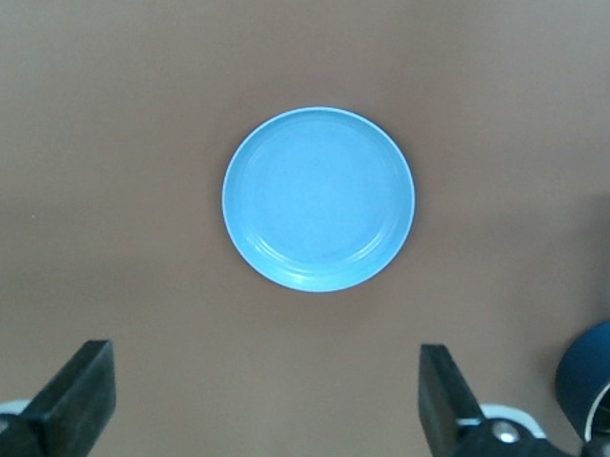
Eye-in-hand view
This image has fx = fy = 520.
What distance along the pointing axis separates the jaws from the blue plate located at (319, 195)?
39.3 cm or so.

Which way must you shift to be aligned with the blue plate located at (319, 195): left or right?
That's right.

